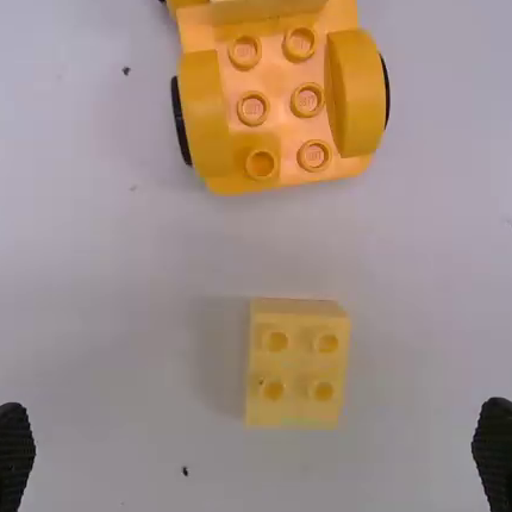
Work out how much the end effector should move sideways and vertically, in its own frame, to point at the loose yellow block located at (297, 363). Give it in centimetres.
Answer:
The alignment correction needed for the loose yellow block located at (297, 363) in the gripper frame is 1.3 cm right and 2.2 cm down.
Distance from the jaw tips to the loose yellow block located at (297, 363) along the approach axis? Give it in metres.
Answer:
Approximately 0.048 m.
